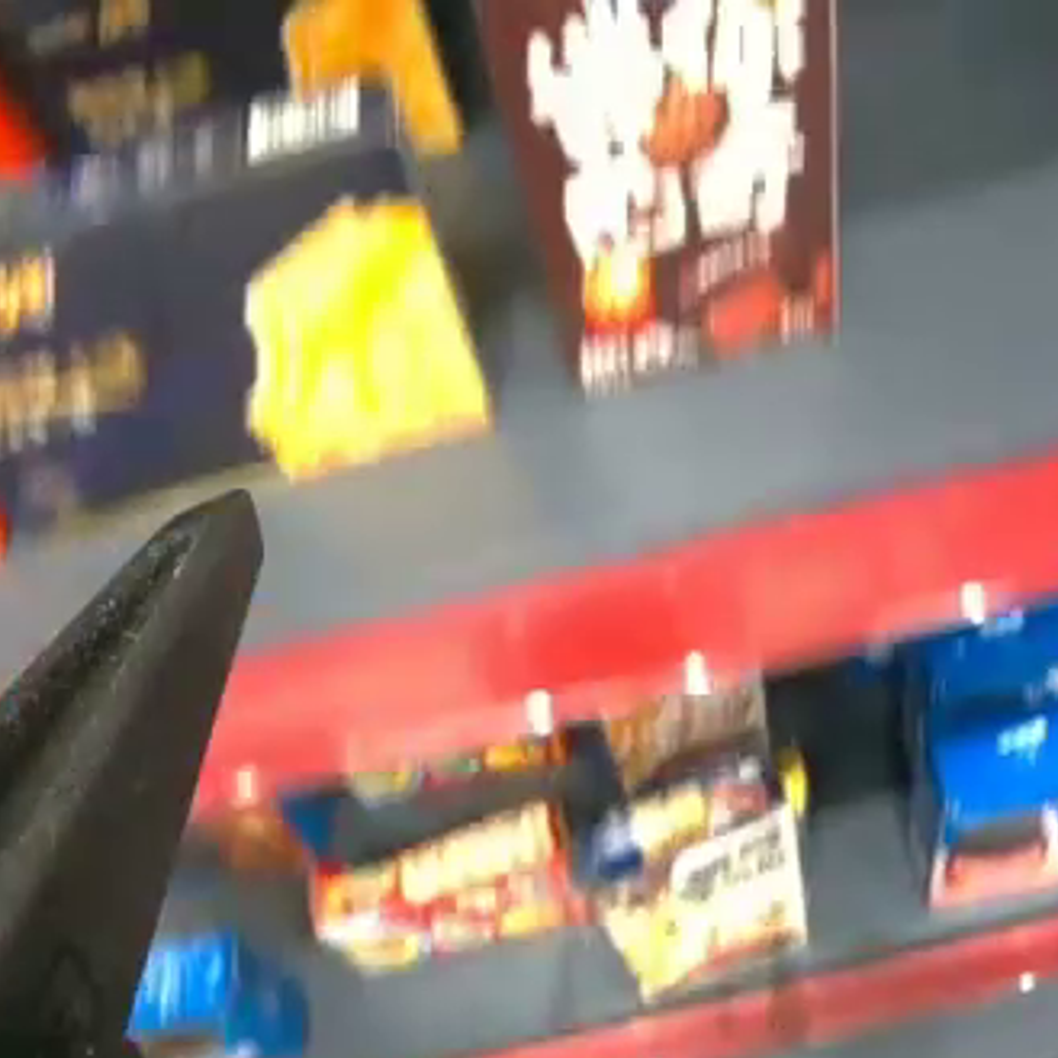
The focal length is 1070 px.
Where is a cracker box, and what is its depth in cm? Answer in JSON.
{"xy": [660, 94], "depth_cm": 27.9}
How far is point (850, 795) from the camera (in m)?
0.667
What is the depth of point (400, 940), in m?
0.621
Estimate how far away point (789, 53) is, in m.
0.279
